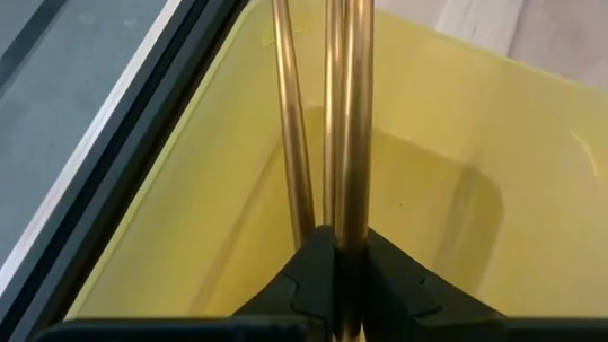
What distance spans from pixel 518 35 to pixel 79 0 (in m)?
1.462

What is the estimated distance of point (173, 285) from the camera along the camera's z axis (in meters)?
0.157

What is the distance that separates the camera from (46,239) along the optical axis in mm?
155

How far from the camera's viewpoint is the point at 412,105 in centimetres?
17.3

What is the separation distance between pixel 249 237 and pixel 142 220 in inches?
1.93

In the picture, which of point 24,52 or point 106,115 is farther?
point 24,52

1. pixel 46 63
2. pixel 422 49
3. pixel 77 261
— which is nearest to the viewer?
pixel 77 261

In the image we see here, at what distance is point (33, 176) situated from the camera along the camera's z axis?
108.4 cm

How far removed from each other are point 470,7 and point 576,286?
0.140m

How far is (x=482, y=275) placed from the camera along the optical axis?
0.152 metres

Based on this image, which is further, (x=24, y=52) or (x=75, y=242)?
(x=24, y=52)

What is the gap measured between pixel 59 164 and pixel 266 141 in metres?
1.157

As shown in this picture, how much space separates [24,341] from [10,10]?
1545 millimetres

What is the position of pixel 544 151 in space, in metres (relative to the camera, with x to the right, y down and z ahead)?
(0.109, -0.009, 0.163)

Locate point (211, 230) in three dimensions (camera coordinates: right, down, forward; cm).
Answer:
(-4.1, 2.7, 16.3)

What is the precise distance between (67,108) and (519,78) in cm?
128.3

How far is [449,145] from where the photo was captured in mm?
167

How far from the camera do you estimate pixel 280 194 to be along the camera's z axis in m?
0.168

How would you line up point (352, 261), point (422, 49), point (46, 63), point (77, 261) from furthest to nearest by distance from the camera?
point (46, 63) > point (422, 49) > point (77, 261) > point (352, 261)

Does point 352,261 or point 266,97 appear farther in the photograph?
point 266,97

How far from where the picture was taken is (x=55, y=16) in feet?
4.049

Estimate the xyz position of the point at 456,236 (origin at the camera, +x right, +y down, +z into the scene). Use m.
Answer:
(0.066, 0.029, 0.157)

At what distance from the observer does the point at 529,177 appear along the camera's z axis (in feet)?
0.526
